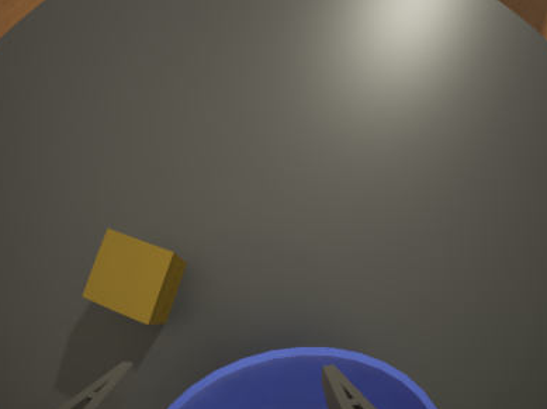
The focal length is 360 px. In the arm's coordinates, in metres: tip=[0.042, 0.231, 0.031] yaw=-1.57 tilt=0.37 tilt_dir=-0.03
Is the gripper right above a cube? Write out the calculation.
Cube: at (135, 278)
Going straight down, the gripper lands at: (227, 373)
Gap right in the picture ≈ -0.038 m
Gap up in the picture ≈ 0.034 m
Picture right, in the arm's axes = (cos(yaw), sin(yaw)) = (cos(-1.57), sin(-1.57)) = (0.001, -1.000)
Picture up, in the arm's axes = (-sin(yaw), cos(yaw)) = (1.000, 0.001)
Move = gap right × picture right + gap up × picture up = -0.038 × (0.001, -1.000) + 0.034 × (1.000, 0.001) = (0.034, 0.038) m
Goal = tip + move = (0.042, 0.231) + (0.034, 0.038) = (0.076, 0.269) m
Distance to move = √(0.034² + 0.038²) = 0.051 m
Lined up (within 0.02 m)? 0.051 ≥ 0.02, so no
